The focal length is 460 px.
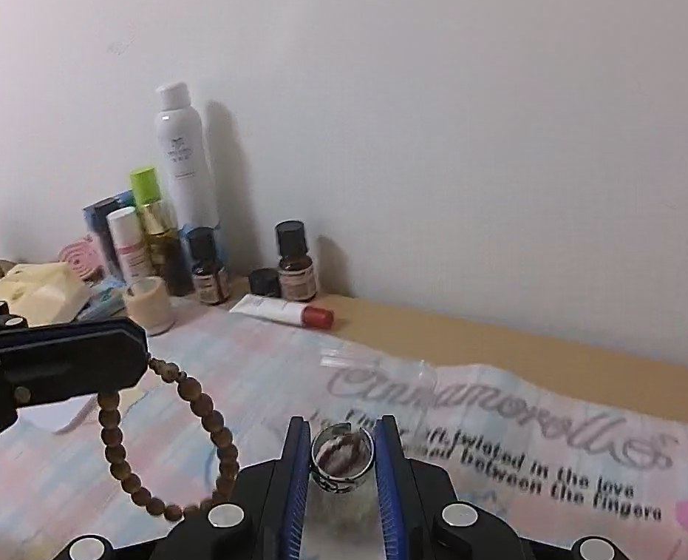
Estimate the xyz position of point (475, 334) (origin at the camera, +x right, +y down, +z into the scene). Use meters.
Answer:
(0.117, 0.047, 0.389)

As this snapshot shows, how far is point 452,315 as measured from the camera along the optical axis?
16.93 inches

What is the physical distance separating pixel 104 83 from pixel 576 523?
2.191 ft

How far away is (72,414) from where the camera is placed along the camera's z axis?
323 mm

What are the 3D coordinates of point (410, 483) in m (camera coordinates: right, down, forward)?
(0.014, 0.042, 0.088)

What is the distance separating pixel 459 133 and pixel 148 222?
0.33 meters

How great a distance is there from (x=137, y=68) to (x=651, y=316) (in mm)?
604

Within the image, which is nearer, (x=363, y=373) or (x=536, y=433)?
(x=536, y=433)

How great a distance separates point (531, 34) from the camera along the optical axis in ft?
0.97

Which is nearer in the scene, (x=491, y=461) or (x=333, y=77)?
(x=491, y=461)

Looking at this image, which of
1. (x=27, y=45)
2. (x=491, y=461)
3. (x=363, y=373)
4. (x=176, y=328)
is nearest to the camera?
(x=491, y=461)

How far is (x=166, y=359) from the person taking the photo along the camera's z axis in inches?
15.20

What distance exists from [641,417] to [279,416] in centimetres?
27.3

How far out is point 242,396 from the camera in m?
0.34

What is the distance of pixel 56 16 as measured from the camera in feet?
1.58

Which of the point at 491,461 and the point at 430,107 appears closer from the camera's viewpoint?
the point at 491,461

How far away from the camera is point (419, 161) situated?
38.7 cm

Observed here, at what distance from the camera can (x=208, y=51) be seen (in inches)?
16.50

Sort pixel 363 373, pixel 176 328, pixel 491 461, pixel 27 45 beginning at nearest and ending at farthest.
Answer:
pixel 491 461
pixel 363 373
pixel 176 328
pixel 27 45

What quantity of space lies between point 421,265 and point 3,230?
36.75 inches

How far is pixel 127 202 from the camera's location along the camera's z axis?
1.628 ft

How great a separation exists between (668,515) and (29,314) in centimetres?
58.9

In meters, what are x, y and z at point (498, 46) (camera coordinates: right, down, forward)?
(0.121, -0.188, 0.313)
